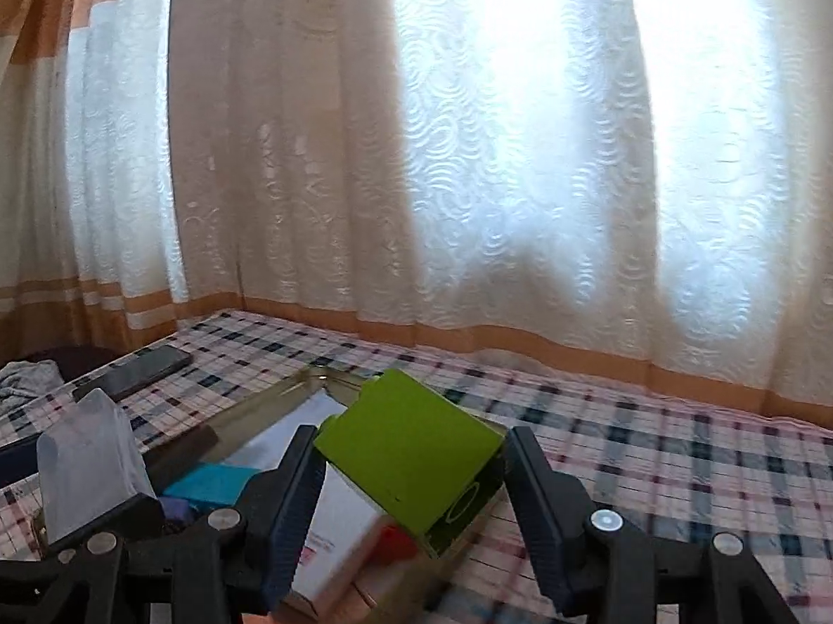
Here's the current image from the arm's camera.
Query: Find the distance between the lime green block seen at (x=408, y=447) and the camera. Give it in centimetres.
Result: About 10 centimetres
